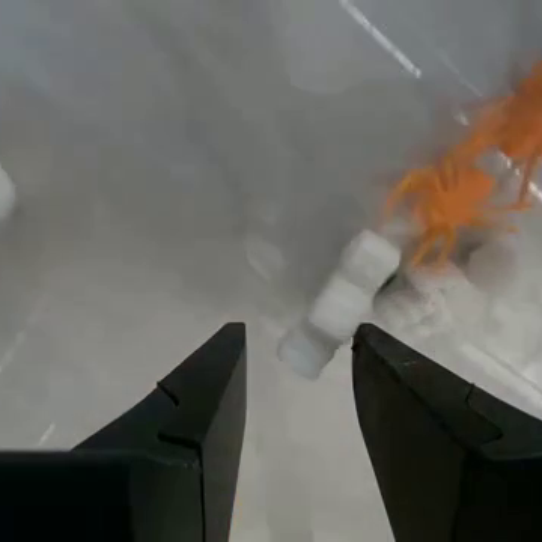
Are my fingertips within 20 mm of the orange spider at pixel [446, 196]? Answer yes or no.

no

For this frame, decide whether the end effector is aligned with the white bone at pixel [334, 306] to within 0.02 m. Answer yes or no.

yes

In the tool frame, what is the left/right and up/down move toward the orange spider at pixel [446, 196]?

32 mm right, 31 mm up.

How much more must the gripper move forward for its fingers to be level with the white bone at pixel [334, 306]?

7 mm.

